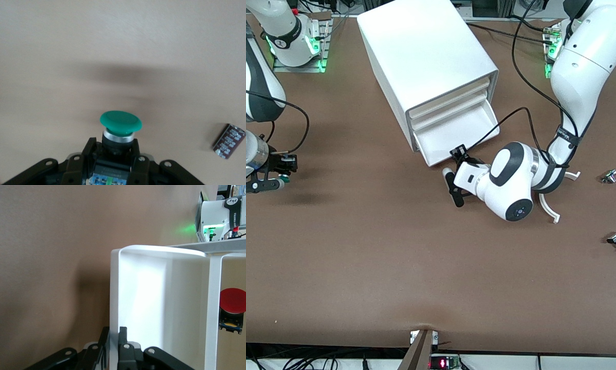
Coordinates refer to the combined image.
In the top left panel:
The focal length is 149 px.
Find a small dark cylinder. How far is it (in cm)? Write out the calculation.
Location: (230, 140)
Endpoints: (217, 154), (237, 127)
Size in the image = sqrt((237 - 217)^2 + (154 - 127)^2) = 34 px
Real size: about 6.4 cm
Depth = focal length * real size / size in the image = 149 * 6.4 / 34 = 28.0 cm
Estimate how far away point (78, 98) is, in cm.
29.2
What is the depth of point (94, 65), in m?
0.271
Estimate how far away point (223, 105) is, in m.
0.279
